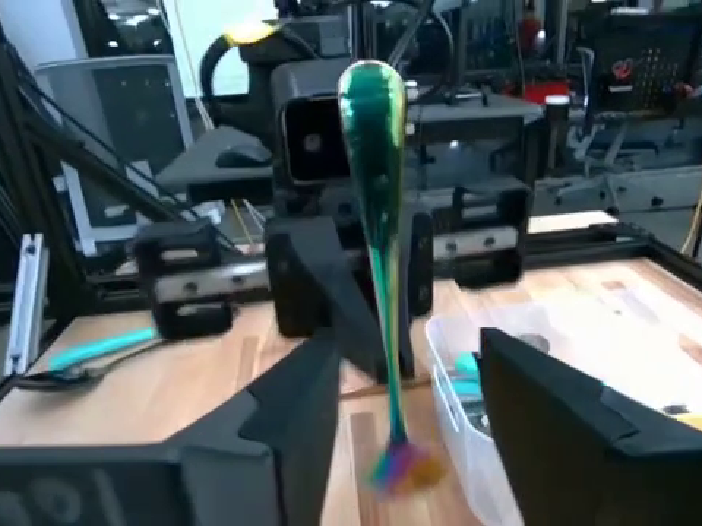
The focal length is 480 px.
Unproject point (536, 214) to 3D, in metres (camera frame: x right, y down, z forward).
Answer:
(1.246, -0.330, 3.132)

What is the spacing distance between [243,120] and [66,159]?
13.50 inches

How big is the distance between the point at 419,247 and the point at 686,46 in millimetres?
2356

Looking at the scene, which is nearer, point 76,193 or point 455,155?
point 76,193

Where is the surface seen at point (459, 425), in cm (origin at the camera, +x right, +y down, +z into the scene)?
(6.6, 9.9, 28.4)

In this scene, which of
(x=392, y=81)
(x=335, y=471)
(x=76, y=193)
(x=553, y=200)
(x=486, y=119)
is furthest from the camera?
(x=553, y=200)

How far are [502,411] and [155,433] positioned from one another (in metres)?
0.370

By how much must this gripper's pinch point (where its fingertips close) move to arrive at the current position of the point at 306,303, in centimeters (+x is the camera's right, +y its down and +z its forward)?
(-3.3, -0.2, 9.0)

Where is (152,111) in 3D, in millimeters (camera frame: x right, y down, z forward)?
(-743, -570, 1809)

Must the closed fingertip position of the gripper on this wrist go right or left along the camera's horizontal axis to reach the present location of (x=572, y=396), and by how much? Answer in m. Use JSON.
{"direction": "right", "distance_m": 0.018}

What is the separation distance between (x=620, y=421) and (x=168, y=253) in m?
0.192

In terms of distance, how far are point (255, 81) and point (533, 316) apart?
378mm

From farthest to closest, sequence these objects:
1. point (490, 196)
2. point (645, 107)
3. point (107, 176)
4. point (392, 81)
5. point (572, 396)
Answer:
point (645, 107) → point (107, 176) → point (490, 196) → point (392, 81) → point (572, 396)

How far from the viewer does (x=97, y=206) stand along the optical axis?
178.5cm

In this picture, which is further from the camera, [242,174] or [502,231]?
[242,174]

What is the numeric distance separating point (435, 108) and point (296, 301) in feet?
2.843

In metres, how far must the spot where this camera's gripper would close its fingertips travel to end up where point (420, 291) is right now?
0.113

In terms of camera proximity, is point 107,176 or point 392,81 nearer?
point 392,81

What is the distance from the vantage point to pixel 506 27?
3.153 meters

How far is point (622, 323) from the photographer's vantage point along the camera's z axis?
1.551 ft

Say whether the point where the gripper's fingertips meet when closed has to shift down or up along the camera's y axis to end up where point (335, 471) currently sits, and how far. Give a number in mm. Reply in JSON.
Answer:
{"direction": "down", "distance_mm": 131}

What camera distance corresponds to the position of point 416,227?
0.214 meters

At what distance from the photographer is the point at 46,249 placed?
540 millimetres

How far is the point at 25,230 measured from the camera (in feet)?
1.755

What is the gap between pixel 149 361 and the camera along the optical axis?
482 millimetres

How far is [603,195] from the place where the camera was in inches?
127.05

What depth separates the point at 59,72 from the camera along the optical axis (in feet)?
5.241
